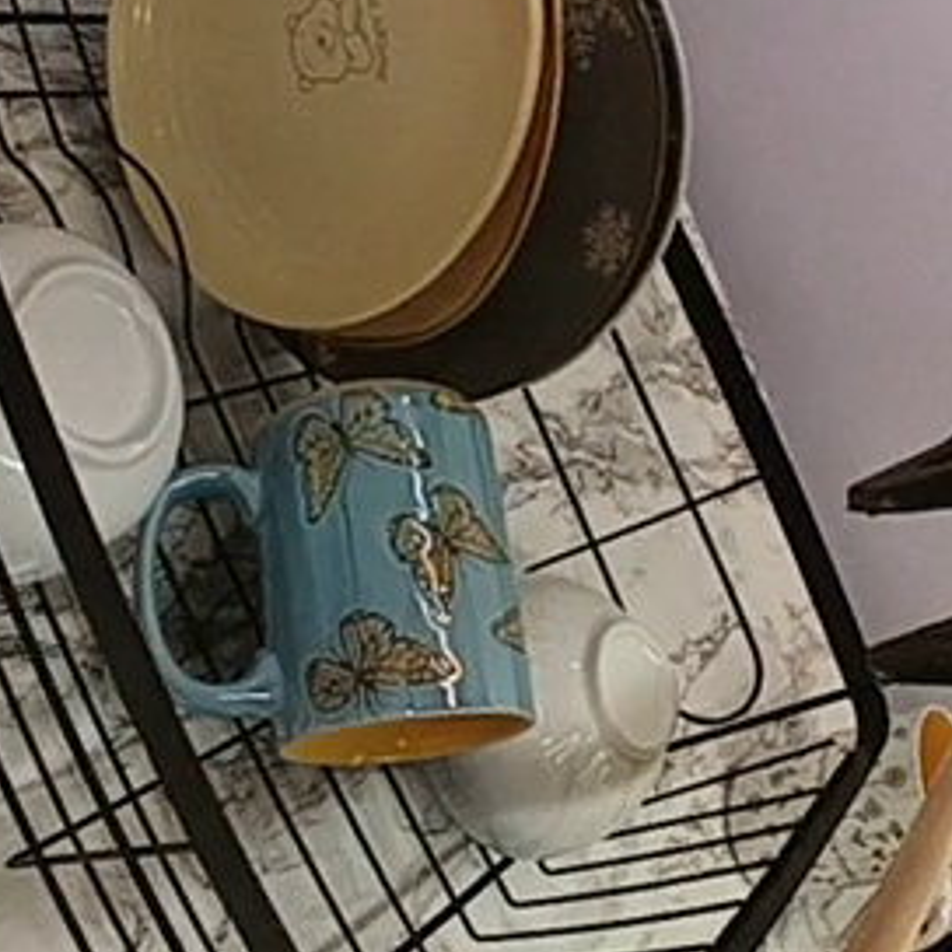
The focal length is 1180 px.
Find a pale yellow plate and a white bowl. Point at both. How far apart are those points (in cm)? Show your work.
Pale yellow plate: pixel (330, 5), depth ≈ 39.9 cm
White bowl: pixel (547, 792), depth ≈ 42.2 cm
Gap in the image plane ≈ 29.5 cm
Depth gap = 42.2 − 39.9 = 2.3 cm
Straight-line distance = √(gap in the image plane² + depth gap²) = √(29.5² + 2.3²) = 29.6 cm
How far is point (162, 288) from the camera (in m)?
0.462
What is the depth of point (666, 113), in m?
0.386
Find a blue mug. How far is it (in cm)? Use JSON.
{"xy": [393, 663], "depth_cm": 35.0}
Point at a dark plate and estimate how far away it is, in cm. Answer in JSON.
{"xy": [610, 197], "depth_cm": 39.9}
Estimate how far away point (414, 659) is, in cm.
35.1
